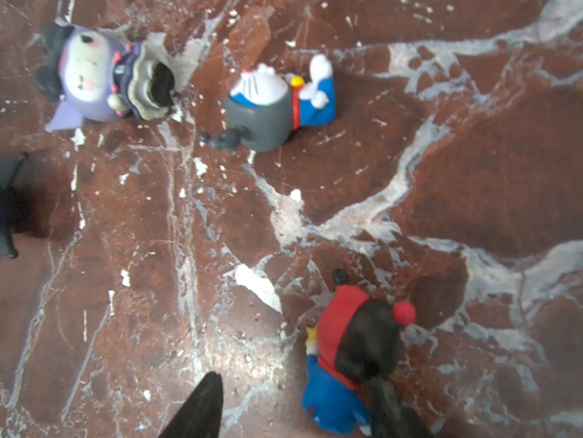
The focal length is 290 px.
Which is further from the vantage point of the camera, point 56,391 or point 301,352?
point 56,391

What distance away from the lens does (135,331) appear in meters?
0.147

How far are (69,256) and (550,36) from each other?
0.792 ft

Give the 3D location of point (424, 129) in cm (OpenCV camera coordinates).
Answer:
(5.4, -3.4, 11.6)

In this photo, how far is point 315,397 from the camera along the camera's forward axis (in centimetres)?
10.4

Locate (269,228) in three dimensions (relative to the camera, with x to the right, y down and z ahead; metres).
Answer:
(-0.010, 0.004, 0.131)

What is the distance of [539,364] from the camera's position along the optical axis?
10.1cm

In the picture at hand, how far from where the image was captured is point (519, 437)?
10.1 centimetres

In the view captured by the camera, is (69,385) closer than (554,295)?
No

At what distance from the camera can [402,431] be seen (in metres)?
0.067

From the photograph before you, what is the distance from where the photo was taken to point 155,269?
145 mm

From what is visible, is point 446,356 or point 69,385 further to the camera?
point 69,385

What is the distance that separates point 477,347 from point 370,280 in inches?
1.73

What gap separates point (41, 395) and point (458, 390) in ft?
0.698

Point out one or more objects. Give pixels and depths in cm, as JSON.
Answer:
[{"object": "red-and-black-headed toy", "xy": [344, 352], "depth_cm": 9.8}]

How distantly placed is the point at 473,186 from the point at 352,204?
46 mm

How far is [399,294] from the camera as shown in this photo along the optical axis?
0.115 meters

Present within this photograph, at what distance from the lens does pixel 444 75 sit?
11.5 centimetres
